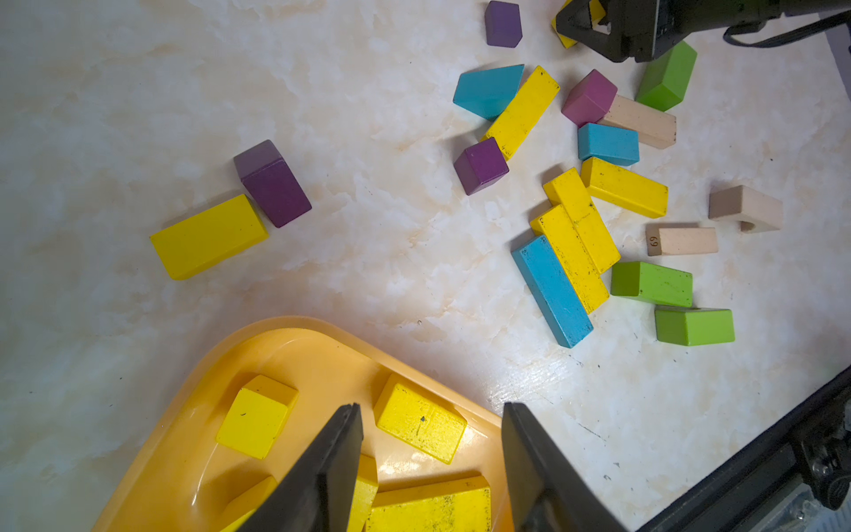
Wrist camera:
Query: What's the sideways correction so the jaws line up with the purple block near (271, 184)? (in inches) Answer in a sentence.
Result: The left/right displacement of the purple block near (271, 184) relative to the tool tip is 4.2 in to the left.
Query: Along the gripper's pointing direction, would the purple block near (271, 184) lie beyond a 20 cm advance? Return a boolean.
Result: false
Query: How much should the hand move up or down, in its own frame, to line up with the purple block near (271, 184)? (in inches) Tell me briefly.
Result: Go 1.5 in up.
